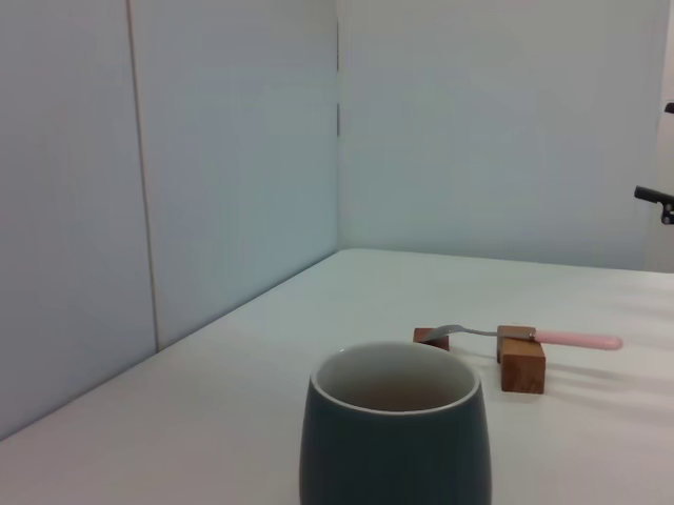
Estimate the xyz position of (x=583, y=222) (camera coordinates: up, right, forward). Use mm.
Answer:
(40, 309, 786)

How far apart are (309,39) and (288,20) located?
5.4cm

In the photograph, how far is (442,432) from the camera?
0.258 meters

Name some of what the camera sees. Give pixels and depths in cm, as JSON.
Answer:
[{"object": "cup", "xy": [395, 443], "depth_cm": 25.7}]

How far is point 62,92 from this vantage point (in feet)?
1.421

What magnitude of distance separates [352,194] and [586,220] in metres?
0.299

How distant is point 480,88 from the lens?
784 millimetres

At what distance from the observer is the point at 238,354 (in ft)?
1.808

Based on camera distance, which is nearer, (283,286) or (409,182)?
(283,286)

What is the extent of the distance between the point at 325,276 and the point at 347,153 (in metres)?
0.190

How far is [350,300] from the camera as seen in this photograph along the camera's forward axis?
68.2 cm

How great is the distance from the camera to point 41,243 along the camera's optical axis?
0.431 metres

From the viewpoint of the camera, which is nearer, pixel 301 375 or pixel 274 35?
pixel 301 375

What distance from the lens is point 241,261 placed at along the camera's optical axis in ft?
2.181

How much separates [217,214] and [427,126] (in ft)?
1.097

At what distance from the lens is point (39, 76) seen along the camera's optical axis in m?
0.416

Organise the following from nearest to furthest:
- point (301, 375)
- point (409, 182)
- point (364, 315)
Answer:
point (301, 375), point (364, 315), point (409, 182)

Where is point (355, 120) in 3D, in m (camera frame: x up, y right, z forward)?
(0.179, 0.034, 0.850)
